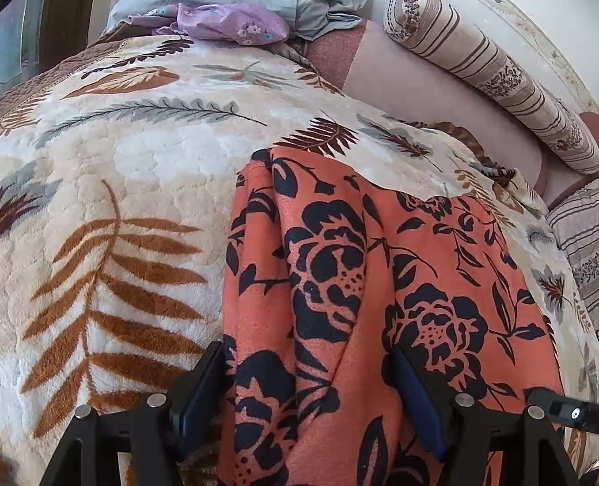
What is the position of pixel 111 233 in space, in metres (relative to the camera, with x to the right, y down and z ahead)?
(-0.100, -0.008, 0.119)

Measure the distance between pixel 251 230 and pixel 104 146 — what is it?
0.541 ft

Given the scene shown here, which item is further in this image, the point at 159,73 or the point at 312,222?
the point at 159,73

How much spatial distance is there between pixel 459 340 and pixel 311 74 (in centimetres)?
51.1

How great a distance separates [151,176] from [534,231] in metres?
0.68

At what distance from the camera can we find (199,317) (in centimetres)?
11.5

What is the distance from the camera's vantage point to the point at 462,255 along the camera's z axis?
0.499 ft

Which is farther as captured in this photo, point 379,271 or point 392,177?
point 392,177

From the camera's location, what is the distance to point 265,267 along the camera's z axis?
0.355 feet

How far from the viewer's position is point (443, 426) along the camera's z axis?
0.06 metres

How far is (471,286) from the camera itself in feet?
0.44

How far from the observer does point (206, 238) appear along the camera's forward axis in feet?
0.48

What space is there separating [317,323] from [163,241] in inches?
3.79

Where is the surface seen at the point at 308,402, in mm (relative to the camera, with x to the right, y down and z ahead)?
(3, 48, 71)

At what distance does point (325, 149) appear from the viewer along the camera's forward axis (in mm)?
276

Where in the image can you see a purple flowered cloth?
(228, 23)

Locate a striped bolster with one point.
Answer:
(497,74)

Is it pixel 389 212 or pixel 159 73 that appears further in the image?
pixel 159 73

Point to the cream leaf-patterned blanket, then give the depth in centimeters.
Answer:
[108, 192], 13.9 centimeters

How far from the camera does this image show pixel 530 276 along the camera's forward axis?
293mm
